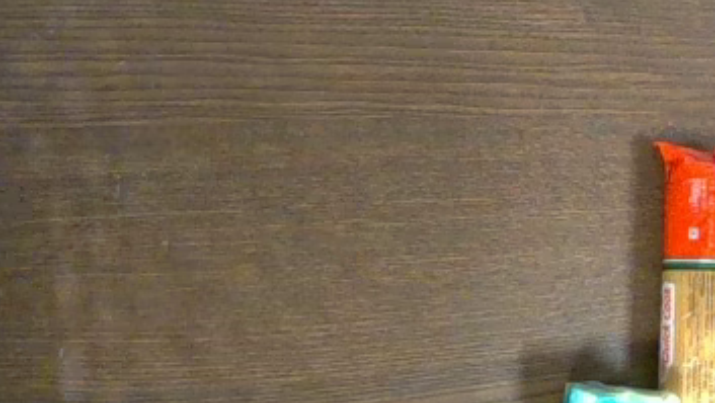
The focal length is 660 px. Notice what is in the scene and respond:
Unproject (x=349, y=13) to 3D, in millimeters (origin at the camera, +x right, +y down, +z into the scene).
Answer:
(-3, -99, 354)

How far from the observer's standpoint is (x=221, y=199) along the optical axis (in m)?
0.337

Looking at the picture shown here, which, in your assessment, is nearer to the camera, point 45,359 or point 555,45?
point 45,359

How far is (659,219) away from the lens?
341mm

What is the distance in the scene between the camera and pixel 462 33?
354 millimetres

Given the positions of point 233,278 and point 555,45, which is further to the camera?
point 555,45

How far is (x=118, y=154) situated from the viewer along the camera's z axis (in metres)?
0.339

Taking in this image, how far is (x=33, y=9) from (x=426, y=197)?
21.2 cm

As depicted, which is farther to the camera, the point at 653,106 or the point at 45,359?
the point at 653,106

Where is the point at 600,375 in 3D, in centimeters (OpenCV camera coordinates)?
(12.7, 9.2, 32.7)

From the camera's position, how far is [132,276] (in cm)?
33.0

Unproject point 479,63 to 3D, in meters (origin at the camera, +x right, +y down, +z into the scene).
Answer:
(0.066, -0.074, 0.352)

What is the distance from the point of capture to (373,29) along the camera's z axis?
13.89 inches

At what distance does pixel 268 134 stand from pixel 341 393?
0.134 m

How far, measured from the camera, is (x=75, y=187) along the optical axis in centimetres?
33.6

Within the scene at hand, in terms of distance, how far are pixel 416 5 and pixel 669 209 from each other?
174 mm

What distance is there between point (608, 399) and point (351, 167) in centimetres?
17.1

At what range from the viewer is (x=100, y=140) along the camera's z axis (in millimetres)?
340

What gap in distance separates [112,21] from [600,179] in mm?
263

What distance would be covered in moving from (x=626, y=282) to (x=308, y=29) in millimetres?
215

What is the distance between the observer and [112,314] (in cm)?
32.7
